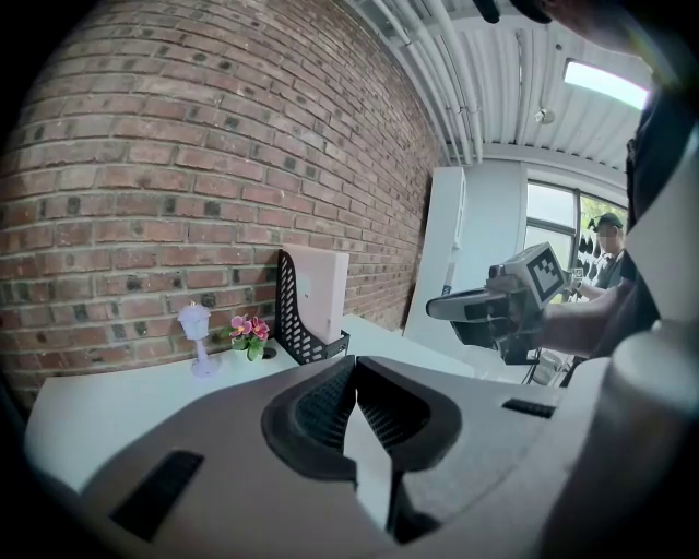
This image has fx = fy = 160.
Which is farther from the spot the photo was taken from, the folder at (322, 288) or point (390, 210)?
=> point (390, 210)
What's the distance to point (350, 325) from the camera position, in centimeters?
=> 71.7 cm
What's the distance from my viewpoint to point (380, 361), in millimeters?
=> 98 mm
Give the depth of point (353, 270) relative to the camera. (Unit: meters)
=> 0.795 m
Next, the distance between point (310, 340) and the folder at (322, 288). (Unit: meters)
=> 0.139 m
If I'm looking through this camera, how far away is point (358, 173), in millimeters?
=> 656 mm
